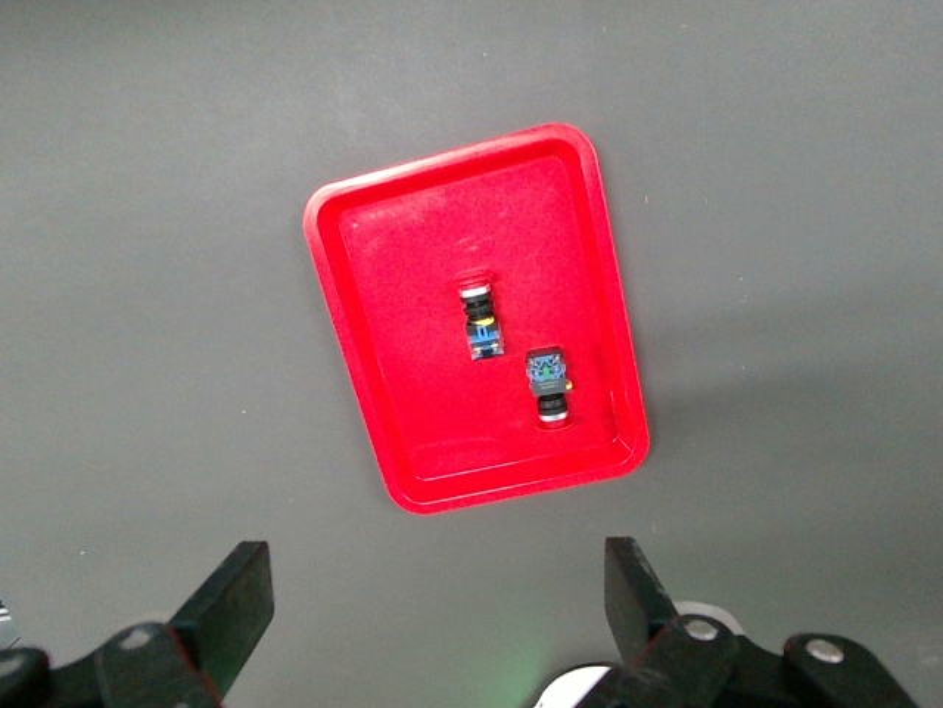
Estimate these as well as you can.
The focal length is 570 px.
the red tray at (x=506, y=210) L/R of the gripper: right
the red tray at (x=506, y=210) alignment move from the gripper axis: right: 4 centimetres, up: 17 centimetres
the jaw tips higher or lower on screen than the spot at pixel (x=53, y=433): lower
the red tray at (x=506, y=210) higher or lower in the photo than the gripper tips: higher
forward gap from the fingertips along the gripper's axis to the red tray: 37 centimetres
